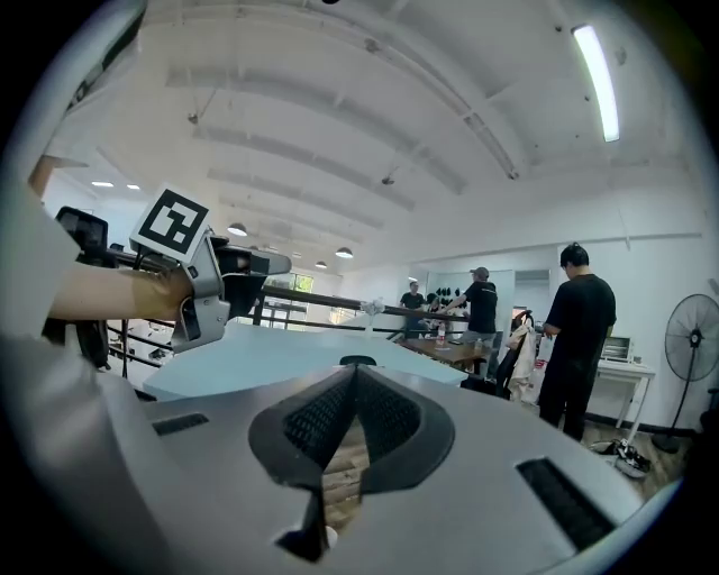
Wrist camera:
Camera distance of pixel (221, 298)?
15.5 centimetres
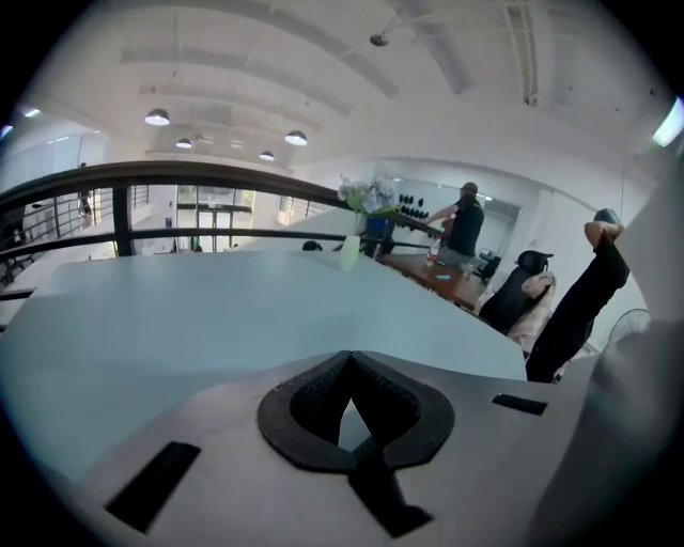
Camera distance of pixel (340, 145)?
382.9 centimetres
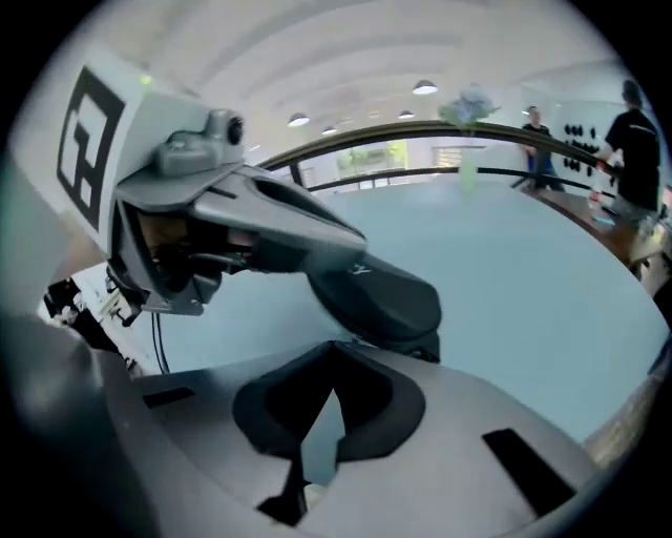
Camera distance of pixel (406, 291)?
10.7 centimetres
